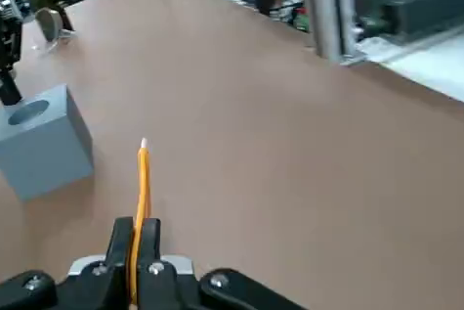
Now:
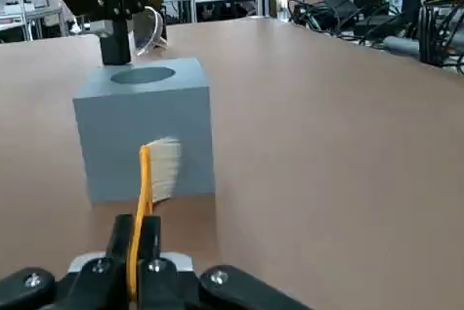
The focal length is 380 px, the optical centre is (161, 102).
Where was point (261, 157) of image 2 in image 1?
[127, 136]
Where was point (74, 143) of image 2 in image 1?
hidden
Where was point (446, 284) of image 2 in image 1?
[199, 192]
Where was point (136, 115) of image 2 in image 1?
[28, 144]
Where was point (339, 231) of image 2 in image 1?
[158, 178]
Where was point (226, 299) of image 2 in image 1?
on the gripper
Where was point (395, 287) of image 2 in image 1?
[175, 202]
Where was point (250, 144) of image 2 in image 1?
[123, 126]
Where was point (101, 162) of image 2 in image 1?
[17, 177]
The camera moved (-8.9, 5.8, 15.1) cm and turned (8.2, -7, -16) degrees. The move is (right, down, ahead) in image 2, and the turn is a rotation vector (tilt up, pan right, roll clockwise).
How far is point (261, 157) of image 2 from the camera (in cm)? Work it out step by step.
Same point in image 1: (127, 136)
Lens distortion: small
Corrected for the turn = (127, 136) rotated by (-8.2, 7, 16) degrees = (157, 186)
Shift in x = 157 - 261 = -104 px
Pixels from centre = 157 - 161 = -4 px
Depth = (focal length × move right - pixels from centre × move ahead) / shift = (380 × (-8.9) - (-4) × 15.1) / (-104) = (-3382 - (-60.4)) / (-104) = -3321.6 / (-104) = 31.9 cm
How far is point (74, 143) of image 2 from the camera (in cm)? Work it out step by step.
Same point in image 1: hidden, so can't triangulate
Depth ≈ 39.0 cm
